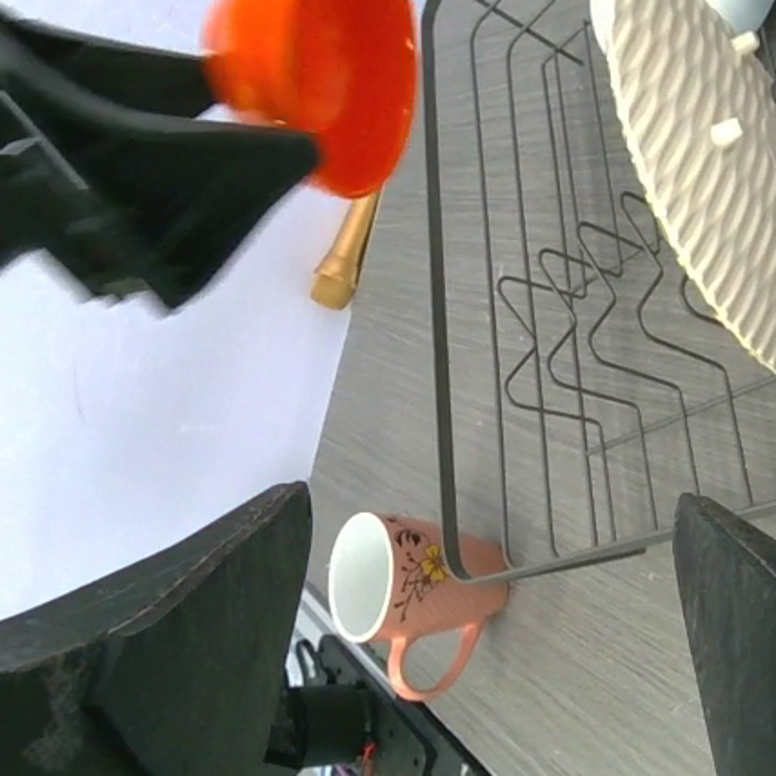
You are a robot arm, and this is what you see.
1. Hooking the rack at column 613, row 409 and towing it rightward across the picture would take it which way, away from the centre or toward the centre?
away from the centre
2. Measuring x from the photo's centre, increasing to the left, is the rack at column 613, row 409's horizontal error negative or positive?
negative
